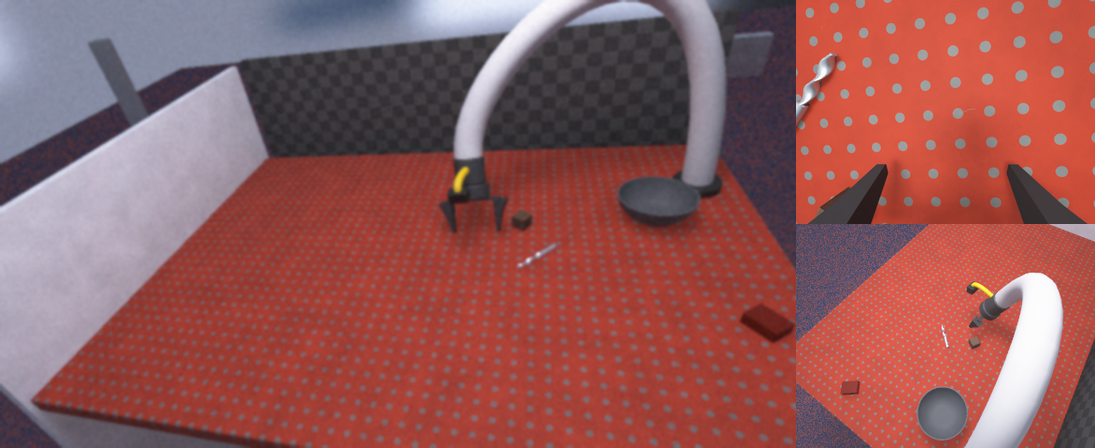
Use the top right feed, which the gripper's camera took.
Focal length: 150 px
How far must the jaws travel forward to reach the level of the drill bit?
A: 2.0cm
B: 9.3cm
C: 0.9cm
D: 4.3cm
D
Operator question: is the drill bit on the right of the gripper?
A: No
B: Yes
A
In the eye-in-hand camera, how far vertically is the drill bit from the gripper's approach line?
A: 4.8cm up
B: 4.8cm down
A
